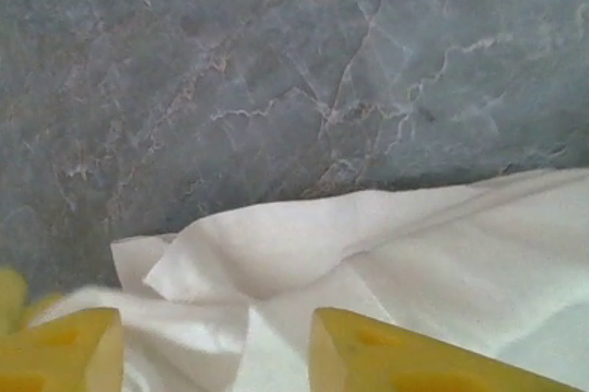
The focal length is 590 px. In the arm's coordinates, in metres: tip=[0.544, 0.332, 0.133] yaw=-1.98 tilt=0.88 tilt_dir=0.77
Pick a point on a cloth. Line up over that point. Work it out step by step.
Cloth: at (507, 268)
Where the gripper would land: (464, 215)
Gap right in the image ≈ 0.013 m
Gap up in the image ≈ -0.008 m
Image right, in the arm's axes = (cos(yaw), sin(yaw)) = (cos(-1.98), sin(-1.98)) = (-0.398, -0.917)
Image up, in the arm's axes = (-sin(yaw), cos(yaw)) = (0.917, -0.398)
Move = gap right × image right + gap up × image up = 0.013 × (-0.398, -0.917) + (-0.008) × (0.917, -0.398) = (-0.013, -0.009) m
Goal = tip + move = (0.544, 0.332) + (-0.013, -0.009) = (0.531, 0.323) m
Distance to move = √((-0.013)² + (-0.009)²) = 0.016 m
Already lined up (within 0.02 m)? 0.016 < 0.02, so yes
